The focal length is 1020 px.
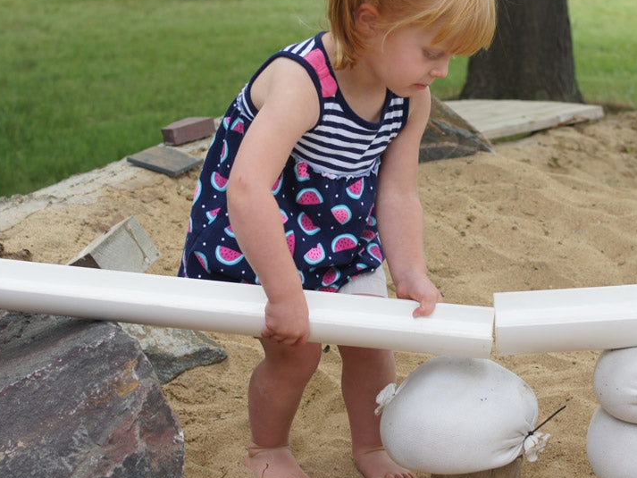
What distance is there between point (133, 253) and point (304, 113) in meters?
0.95

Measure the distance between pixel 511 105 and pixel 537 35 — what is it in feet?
1.94

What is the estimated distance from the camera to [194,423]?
269 cm

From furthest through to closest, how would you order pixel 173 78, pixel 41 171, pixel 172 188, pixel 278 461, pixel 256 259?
1. pixel 173 78
2. pixel 41 171
3. pixel 172 188
4. pixel 278 461
5. pixel 256 259

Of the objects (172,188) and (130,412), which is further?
(172,188)

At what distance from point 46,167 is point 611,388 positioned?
11.4ft

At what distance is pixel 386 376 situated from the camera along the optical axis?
8.01 feet

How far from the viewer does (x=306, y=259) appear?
2337 mm

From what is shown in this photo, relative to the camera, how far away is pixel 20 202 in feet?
12.1

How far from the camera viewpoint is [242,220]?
2028 mm

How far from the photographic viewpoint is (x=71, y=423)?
2.06 metres

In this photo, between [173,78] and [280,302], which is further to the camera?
[173,78]

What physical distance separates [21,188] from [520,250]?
2.28 meters

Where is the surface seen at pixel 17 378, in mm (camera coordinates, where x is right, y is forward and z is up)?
(-612, 2142, -283)

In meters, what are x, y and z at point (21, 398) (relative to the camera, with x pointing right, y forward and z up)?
(-0.59, 2.11, -0.32)

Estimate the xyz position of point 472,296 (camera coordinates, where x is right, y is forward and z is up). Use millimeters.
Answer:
(491, 3265, -183)

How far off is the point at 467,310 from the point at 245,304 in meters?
0.46

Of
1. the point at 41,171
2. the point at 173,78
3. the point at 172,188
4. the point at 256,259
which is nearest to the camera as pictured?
the point at 256,259

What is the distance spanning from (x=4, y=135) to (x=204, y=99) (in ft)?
4.26

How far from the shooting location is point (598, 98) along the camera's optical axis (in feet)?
20.8

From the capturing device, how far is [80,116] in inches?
233

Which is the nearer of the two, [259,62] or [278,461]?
[278,461]

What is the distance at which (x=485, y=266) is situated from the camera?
349 centimetres
